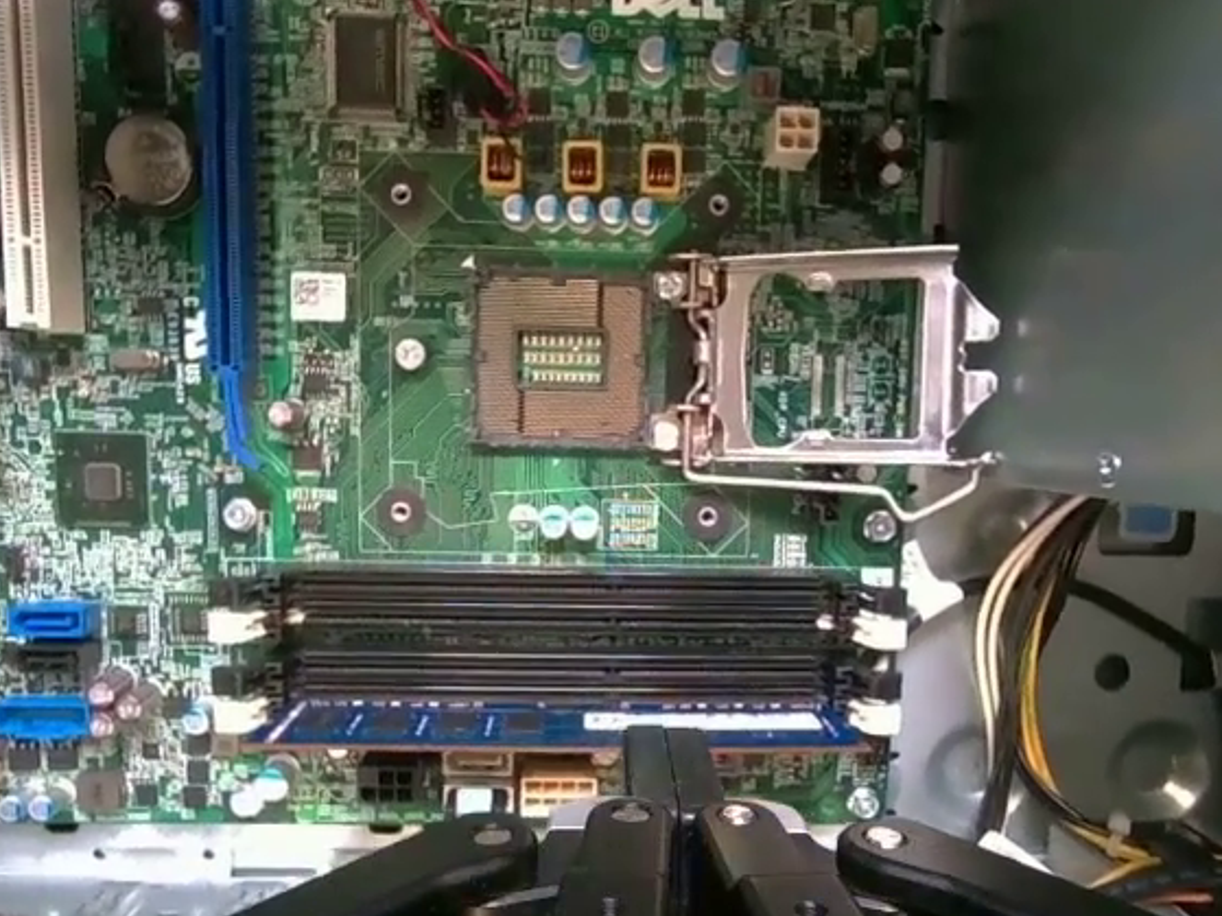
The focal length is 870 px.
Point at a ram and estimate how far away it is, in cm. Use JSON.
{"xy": [560, 724], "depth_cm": 20.2}
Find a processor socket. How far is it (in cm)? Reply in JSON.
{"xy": [560, 361], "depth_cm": 20.9}
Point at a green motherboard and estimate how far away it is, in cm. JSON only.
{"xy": [407, 451], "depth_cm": 21.0}
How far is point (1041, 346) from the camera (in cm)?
17.1
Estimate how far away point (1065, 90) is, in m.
0.165
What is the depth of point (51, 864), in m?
0.228
